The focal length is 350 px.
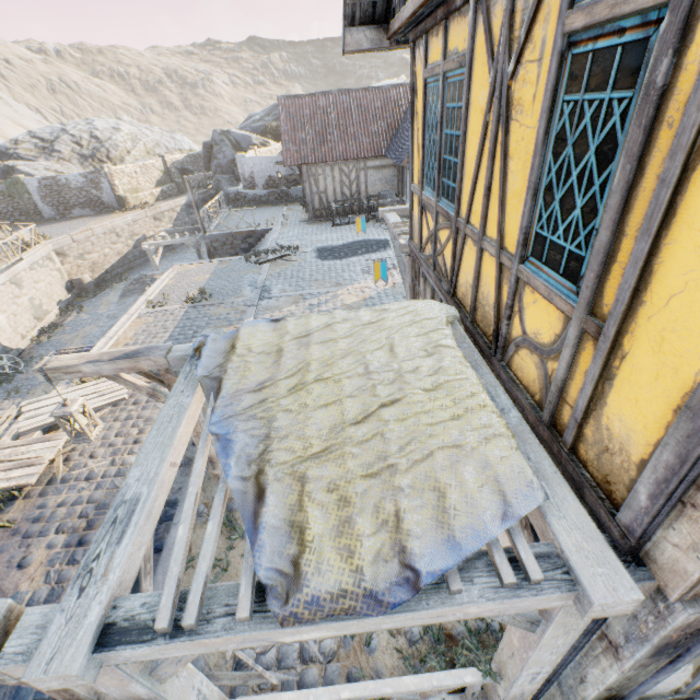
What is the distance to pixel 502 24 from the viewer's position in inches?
99.8

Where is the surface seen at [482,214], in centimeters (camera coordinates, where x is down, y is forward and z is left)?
(-124, 321, -122)

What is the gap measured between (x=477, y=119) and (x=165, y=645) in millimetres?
4388

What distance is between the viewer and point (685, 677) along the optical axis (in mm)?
2541

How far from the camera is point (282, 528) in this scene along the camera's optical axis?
6.90 ft

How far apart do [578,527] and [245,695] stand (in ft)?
13.4

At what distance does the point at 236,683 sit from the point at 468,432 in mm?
3975

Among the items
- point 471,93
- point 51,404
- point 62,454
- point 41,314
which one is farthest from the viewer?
point 41,314

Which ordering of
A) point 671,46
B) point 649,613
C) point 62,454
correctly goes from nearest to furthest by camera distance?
point 671,46 → point 649,613 → point 62,454

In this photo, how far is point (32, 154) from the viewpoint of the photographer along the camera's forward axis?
31250 millimetres

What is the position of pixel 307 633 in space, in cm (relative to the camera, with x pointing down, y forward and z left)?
(150, 186, 22)

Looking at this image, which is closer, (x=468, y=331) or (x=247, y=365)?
(x=247, y=365)

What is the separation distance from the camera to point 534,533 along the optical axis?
231cm

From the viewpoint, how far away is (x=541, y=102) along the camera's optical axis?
7.16 feet

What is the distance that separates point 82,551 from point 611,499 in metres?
6.79

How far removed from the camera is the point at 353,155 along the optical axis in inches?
732

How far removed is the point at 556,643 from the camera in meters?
2.32

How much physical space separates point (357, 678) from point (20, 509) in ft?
20.3

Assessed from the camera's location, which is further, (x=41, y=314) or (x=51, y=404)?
(x=41, y=314)

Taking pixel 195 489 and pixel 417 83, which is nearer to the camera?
pixel 195 489

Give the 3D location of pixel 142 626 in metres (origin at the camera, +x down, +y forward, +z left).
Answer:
(1.46, 1.86, 1.10)

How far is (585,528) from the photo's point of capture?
2.00 m

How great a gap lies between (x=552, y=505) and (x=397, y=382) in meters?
1.42
